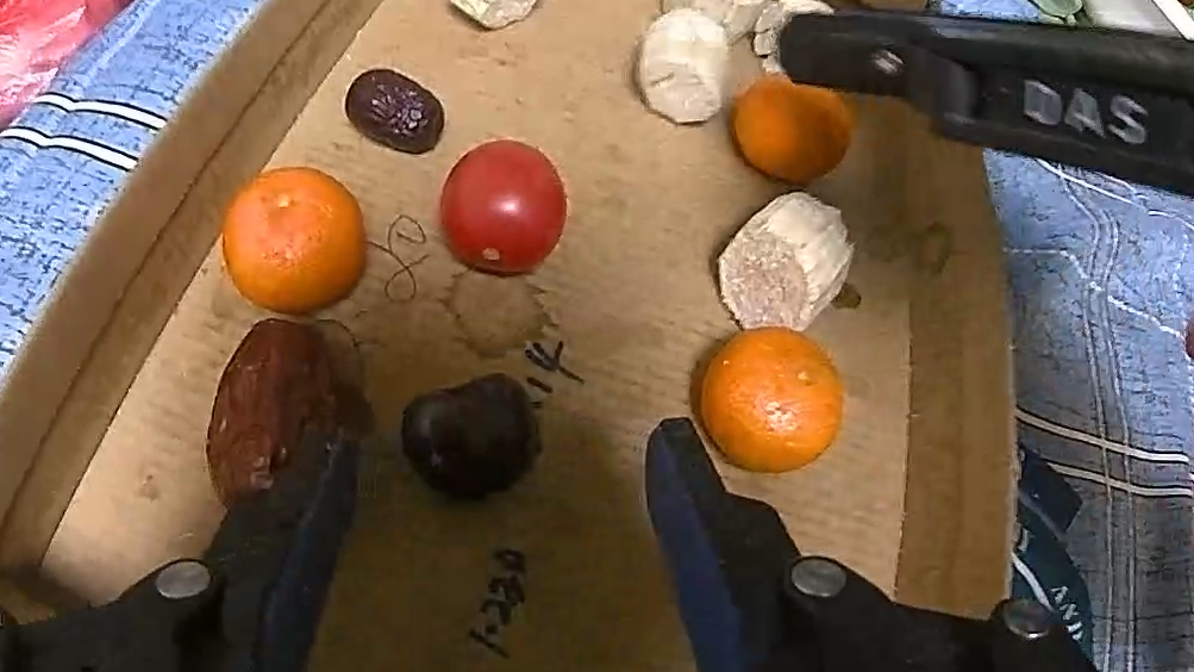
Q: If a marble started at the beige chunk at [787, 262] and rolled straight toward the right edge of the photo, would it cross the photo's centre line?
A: no
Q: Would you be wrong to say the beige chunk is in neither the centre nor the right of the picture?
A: yes
